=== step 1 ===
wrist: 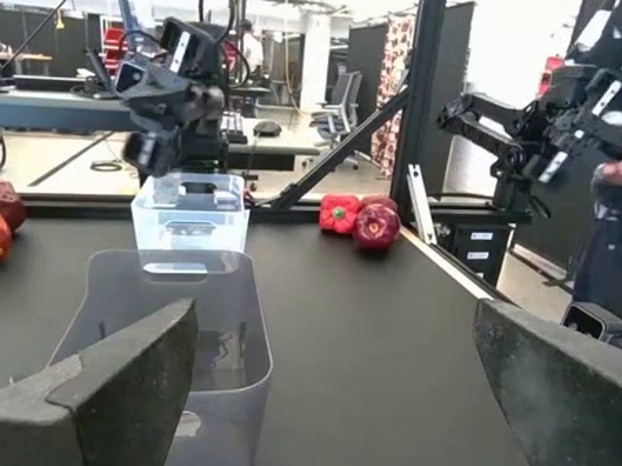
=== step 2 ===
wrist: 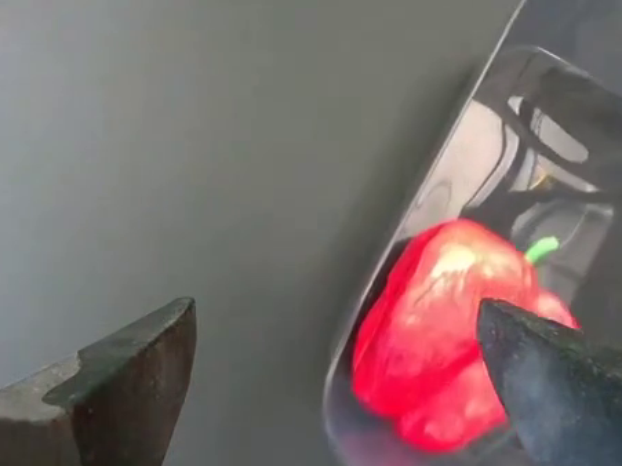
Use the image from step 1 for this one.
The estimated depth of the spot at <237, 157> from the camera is 107.8 cm.
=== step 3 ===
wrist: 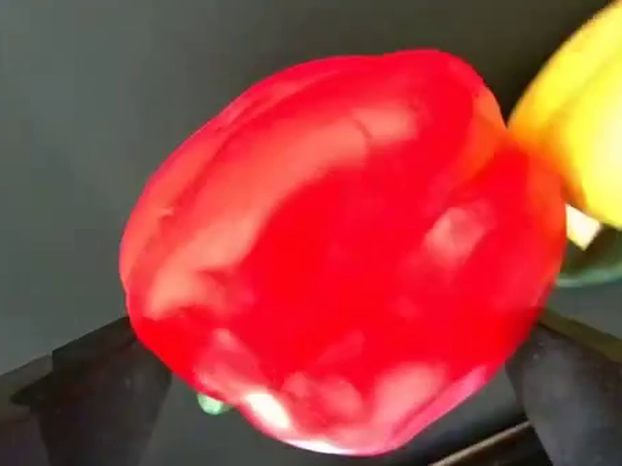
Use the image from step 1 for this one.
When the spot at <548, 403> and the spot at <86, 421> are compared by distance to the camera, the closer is the spot at <86, 421>.
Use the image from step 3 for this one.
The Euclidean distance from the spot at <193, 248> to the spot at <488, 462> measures 16.8 cm.
